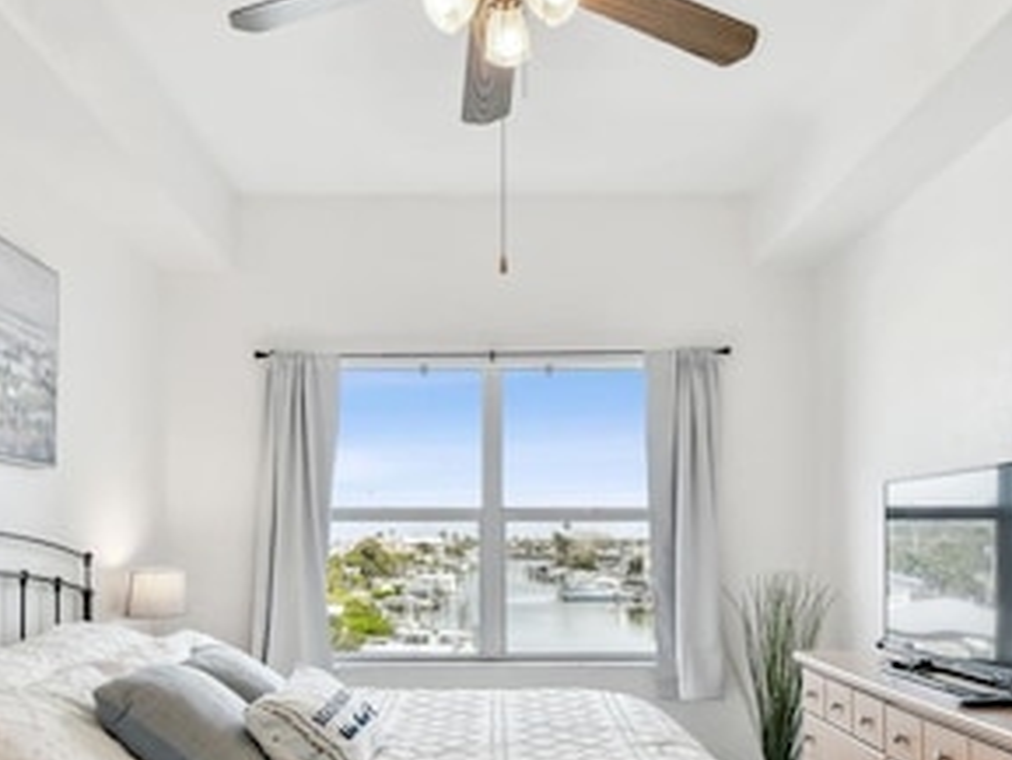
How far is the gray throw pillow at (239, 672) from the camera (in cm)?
293.8
